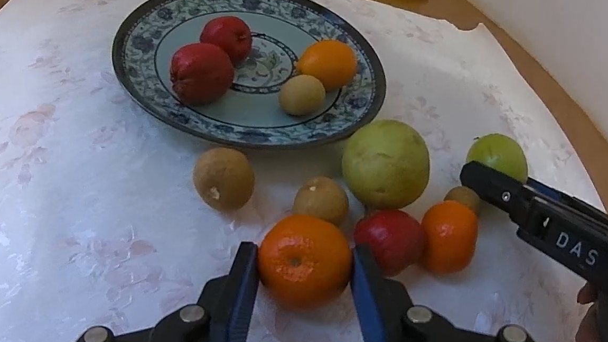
1. Given that the brown fruit at (222, 176) won't move, must the small orange at (328, 59) go left or right to reach it?
left
2. So to get the blue patterned plate at (283, 21) to the brown fruit at (222, 176), are we moving it closer to the camera or farther from the camera?
closer
3. Toward the brown fruit at (222, 176), does the small orange at (328, 59) need to move up or down in the image?
down
4. Tell me whether the blue patterned plate at (283, 21) needs to go down or up in the image to reach the brown fruit at (222, 176).
down
5. Is the brown fruit at (222, 176) over 1.1 cm wide? True or false?
true
